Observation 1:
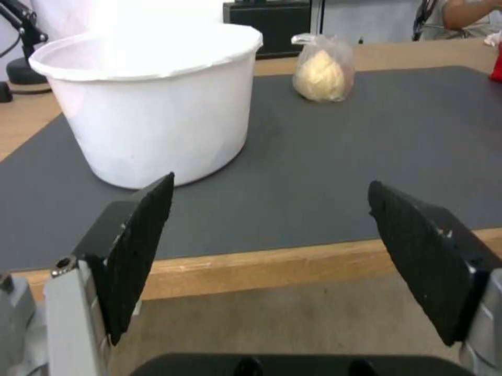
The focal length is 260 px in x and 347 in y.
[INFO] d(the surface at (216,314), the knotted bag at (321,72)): 0.912 meters
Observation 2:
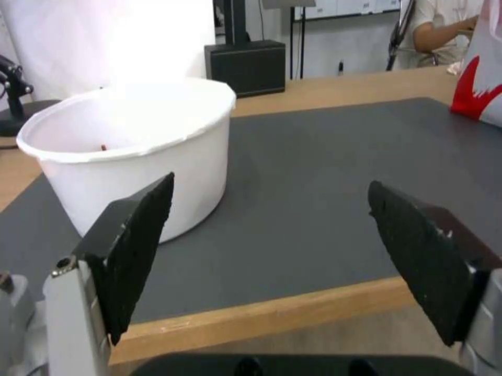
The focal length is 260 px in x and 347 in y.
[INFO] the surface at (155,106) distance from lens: 0.397 meters
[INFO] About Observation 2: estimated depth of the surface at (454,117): 0.494 meters
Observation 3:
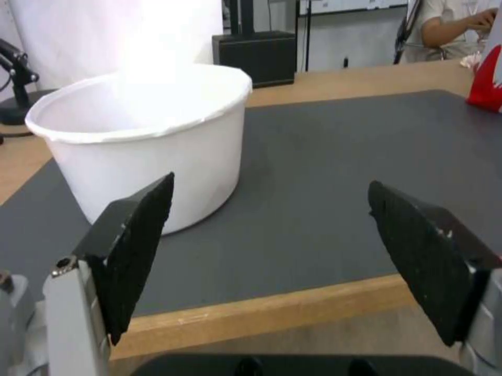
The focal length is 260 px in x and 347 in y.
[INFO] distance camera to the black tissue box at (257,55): 0.610 meters
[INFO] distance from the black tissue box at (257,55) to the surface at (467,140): 0.430 meters
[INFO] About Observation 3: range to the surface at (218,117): 0.221 meters
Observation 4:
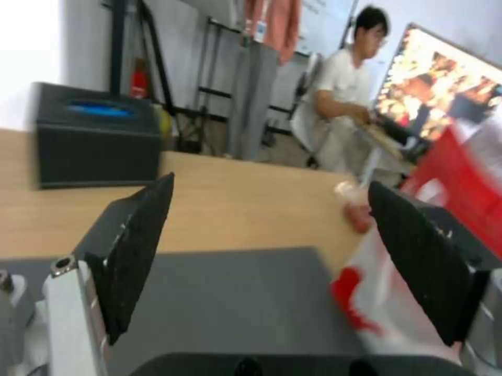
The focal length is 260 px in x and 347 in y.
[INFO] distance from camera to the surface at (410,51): 1.268 meters
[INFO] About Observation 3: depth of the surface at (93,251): 0.078 meters
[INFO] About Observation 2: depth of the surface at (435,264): 0.084 meters
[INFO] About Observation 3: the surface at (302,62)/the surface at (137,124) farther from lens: the surface at (302,62)
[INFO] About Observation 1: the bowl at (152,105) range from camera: 0.194 meters
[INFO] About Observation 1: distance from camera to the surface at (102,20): 0.702 meters
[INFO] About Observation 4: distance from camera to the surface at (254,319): 0.404 meters
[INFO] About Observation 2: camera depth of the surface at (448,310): 0.080 meters
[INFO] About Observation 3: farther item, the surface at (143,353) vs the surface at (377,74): the surface at (377,74)
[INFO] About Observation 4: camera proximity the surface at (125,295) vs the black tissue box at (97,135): the surface at (125,295)
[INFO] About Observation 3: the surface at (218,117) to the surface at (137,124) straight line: 0.209 meters
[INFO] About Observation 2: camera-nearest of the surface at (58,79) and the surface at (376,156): the surface at (376,156)
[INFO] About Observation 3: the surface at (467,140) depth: 0.383 meters
